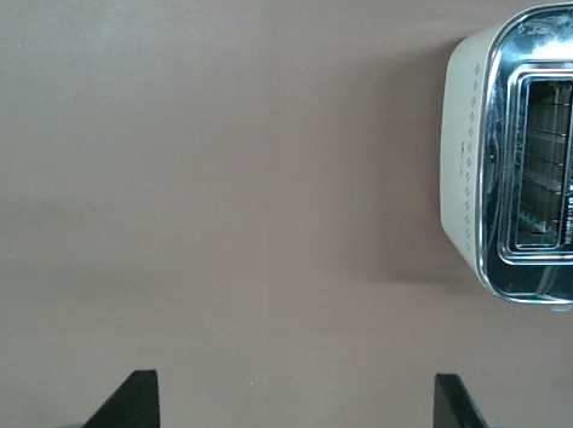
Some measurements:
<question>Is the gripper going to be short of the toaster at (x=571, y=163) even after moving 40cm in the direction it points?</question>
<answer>No</answer>
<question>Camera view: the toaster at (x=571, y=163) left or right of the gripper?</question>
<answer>Right</answer>
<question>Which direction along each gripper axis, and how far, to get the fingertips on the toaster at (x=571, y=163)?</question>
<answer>21.2cm right, 7.5cm up, 23.2cm forward</answer>
